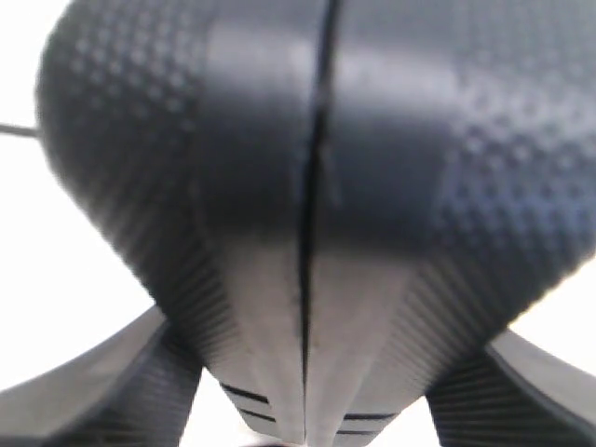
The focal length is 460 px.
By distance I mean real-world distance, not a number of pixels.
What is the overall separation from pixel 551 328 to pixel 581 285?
0.041 meters

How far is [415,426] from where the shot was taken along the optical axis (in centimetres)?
23.0

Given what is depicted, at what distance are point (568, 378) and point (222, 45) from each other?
0.229 feet

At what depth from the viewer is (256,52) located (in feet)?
0.146

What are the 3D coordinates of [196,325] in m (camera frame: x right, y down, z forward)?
(-0.017, 0.020, 0.077)

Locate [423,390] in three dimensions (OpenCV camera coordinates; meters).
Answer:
(0.025, 0.037, 0.092)

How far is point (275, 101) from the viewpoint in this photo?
4.5 cm

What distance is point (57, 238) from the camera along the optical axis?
25.8 centimetres

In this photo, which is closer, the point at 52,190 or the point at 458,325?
the point at 458,325

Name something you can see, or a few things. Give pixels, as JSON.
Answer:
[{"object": "black case", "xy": [306, 187]}]

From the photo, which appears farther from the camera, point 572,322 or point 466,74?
point 572,322

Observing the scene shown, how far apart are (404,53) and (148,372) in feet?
0.224

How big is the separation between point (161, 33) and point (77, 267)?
0.775 feet

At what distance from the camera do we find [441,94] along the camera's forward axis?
4.4 centimetres

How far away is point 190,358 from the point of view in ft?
0.349

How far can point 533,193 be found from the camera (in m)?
0.046

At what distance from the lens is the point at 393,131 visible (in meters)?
0.045

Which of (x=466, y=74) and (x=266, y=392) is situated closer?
(x=466, y=74)
